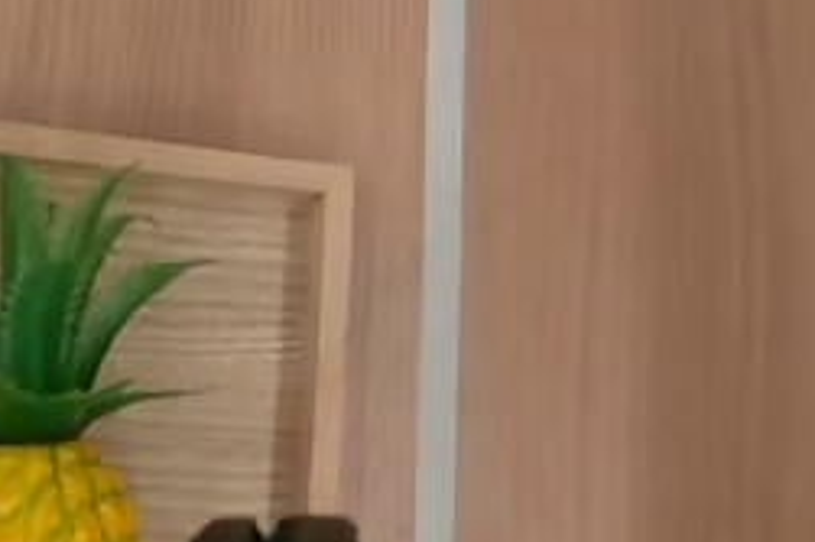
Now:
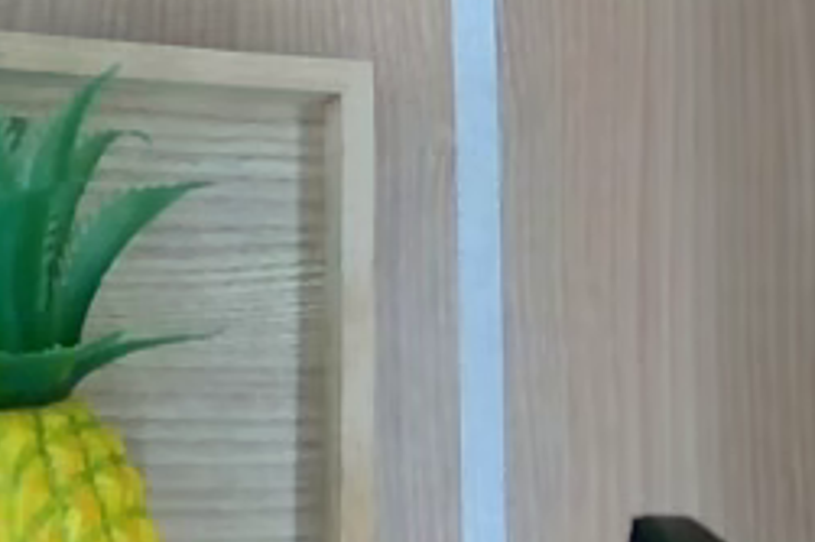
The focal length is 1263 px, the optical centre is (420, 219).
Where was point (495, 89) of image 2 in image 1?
[460, 196]
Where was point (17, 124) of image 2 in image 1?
[51, 205]
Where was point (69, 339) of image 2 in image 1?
[85, 385]
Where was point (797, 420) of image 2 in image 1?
[719, 503]
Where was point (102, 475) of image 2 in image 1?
[104, 505]
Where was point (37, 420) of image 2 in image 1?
[52, 454]
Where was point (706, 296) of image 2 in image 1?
[640, 388]
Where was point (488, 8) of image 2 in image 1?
[458, 125]
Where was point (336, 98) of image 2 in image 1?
[320, 197]
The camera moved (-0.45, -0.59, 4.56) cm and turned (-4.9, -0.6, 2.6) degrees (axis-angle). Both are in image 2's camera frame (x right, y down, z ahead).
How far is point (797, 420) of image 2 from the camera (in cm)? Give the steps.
In image 1: (719, 503)
Lens distortion: small
Without the rotation = (719, 503) rotated by (4.9, 0.6, -2.6) degrees = (738, 378)
Disparity in x = 738 - 797 = -59 px
Pixels from centre = 738 - 420 = 318 px
Depth = (focal length × move right - pixels from centre × move ahead) / disparity = (1263 × (-0.45) - 318 × 4.56) / (-59) = (-568.35 - 1450.08) / (-59) = -2018.43 / (-59) = 34.2 cm
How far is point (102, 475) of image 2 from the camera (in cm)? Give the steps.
In image 1: (104, 505)
Lens distortion: small
Without the rotation = (104, 505) rotated by (4.9, 0.6, -2.6) degrees = (134, 406)
Disparity in y = 406 - 475 = -69 px
Pixels from centre = 406 - 219 = 187 px
Depth = (focal length × move down - pixels from centre × move ahead) / disparity = (1263 × (-0.59) - 187 × 4.56) / (-69) = (-745.17 - 852.72) / (-69) = -1597.89 / (-69) = 23.2 cm
